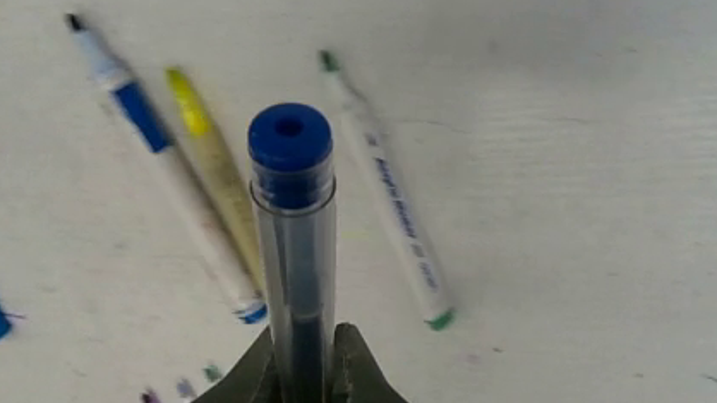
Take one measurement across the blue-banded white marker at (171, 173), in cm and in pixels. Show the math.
Physical size ≈ 13.8 cm
Opposite edges: (78, 17), (258, 319)
Size in pixels = sqrt((258 - 78)^2 + (319 - 17)^2) = 352 px
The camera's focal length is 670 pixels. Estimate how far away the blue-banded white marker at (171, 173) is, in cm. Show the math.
Distance from the camera = focal length * physical size / size in pixels = 670 * 13.8 / 352 = 26.3 cm
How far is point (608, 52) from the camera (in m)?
0.203
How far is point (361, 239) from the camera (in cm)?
26.4
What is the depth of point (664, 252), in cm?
22.9
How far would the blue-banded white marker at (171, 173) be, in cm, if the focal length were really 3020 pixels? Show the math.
Distance from the camera = focal length * physical size / size in pixels = 3020 * 13.8 / 352 = 118.4 cm
